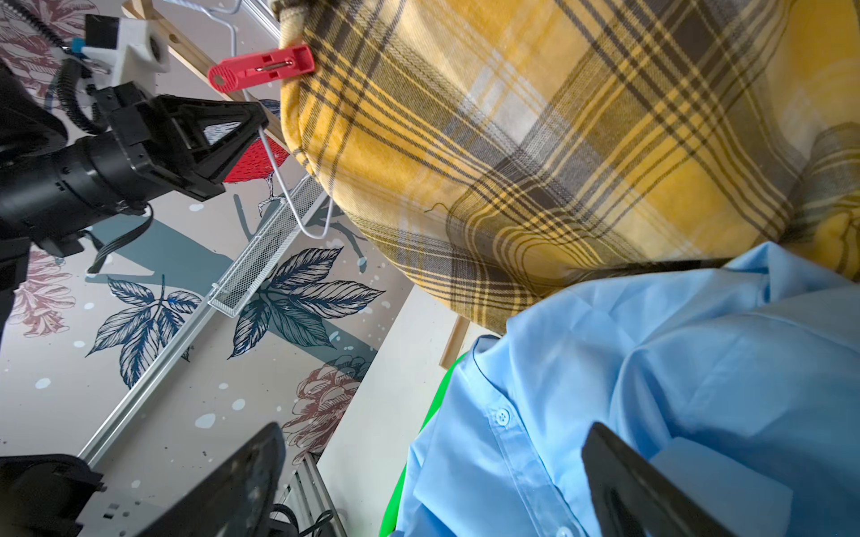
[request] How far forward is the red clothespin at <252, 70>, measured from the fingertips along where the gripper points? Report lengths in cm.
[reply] 13.0 centimeters
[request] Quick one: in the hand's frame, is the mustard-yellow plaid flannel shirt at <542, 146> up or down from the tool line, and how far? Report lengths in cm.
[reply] up 6.5 centimeters
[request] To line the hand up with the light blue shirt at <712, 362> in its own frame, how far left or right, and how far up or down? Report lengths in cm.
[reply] right 15.1 centimeters, down 2.9 centimeters
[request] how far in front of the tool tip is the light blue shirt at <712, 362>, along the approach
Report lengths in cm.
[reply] 6.2 centimeters
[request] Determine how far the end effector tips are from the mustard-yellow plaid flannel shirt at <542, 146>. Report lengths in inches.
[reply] 6.9 inches
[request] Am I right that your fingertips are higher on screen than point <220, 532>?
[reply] yes
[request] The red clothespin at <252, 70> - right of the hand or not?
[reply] no
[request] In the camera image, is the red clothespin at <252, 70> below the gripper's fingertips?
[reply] no
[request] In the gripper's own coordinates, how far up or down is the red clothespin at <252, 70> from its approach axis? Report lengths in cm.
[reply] up 10.4 centimeters
